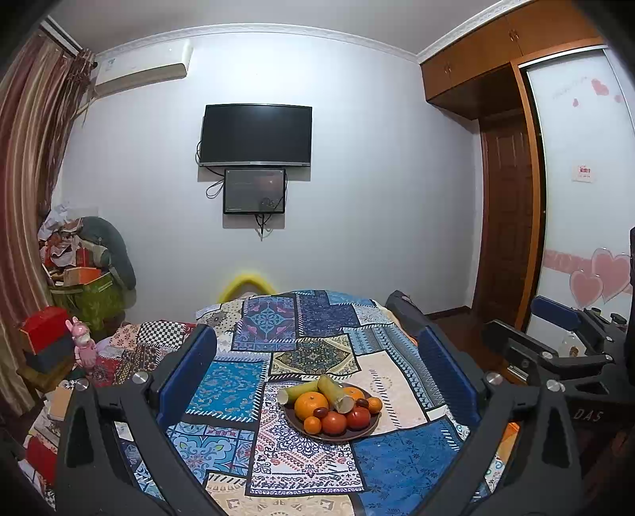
| d(the spot at [203, 212], the television at [256, 135]) | 0.61 meters |
